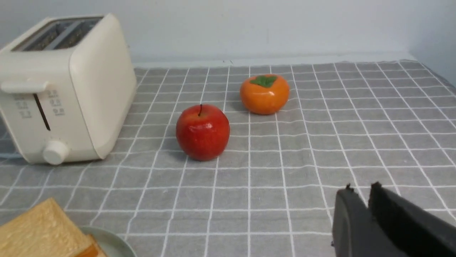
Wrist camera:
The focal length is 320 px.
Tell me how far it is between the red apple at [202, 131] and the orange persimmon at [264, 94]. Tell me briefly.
About 15.2 centimeters apart.
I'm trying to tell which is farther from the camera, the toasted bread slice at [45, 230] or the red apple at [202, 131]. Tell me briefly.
the red apple
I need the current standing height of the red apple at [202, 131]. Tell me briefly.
I'd say 7.2 centimeters.
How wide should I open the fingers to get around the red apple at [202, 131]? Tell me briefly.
The red apple at [202, 131]: about 7.7 centimeters.
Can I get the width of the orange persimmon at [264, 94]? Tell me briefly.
8.6 centimeters
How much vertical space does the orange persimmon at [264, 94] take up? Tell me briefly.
It stands 6.0 centimeters high.
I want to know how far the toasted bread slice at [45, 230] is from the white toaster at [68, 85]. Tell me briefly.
Approximately 17.6 centimeters.
